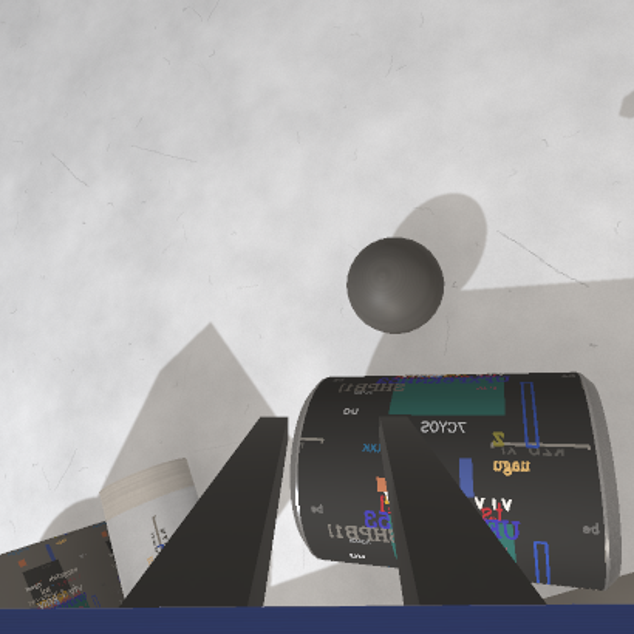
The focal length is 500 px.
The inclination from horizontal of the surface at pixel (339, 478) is 0 degrees.
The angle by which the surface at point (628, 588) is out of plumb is 0 degrees.
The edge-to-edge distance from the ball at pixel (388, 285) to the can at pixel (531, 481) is 2.1 centimetres.
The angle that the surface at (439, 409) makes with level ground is 41 degrees.
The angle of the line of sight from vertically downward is 24 degrees.
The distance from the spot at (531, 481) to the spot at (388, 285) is 9.3 centimetres.
